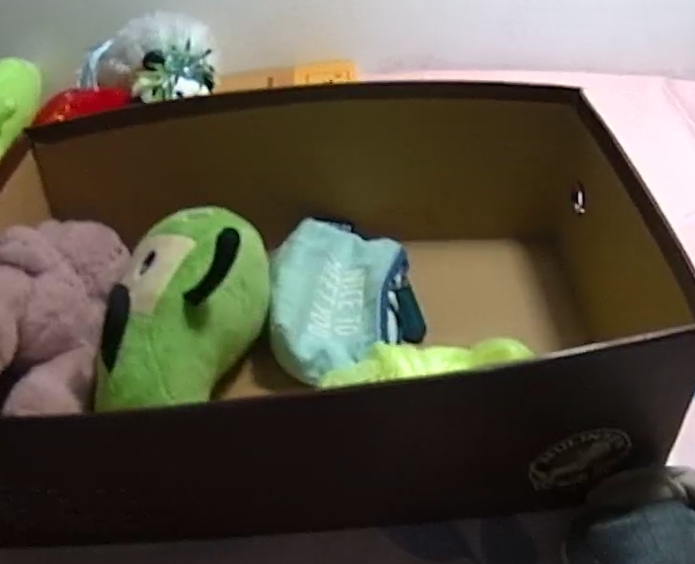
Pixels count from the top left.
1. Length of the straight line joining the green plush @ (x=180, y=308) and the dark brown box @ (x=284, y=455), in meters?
About 0.104 meters, straight-line.
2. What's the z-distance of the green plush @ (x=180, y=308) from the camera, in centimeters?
I'd estimate 31.6 centimeters.
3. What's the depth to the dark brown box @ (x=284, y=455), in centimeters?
About 24.2 centimeters from the camera.
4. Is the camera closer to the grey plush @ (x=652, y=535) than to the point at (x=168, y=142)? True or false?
True.
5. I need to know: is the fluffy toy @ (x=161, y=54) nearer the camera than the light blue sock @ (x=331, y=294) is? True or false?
False.
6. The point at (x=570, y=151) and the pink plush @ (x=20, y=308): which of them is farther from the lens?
The point at (x=570, y=151), by depth.
